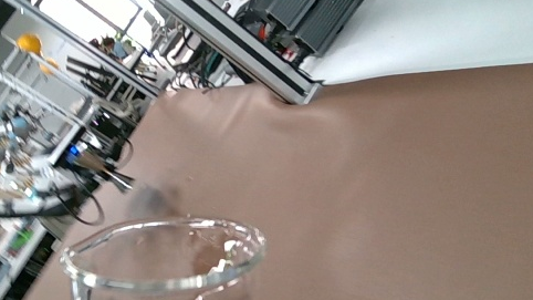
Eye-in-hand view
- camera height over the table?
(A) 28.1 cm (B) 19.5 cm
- A
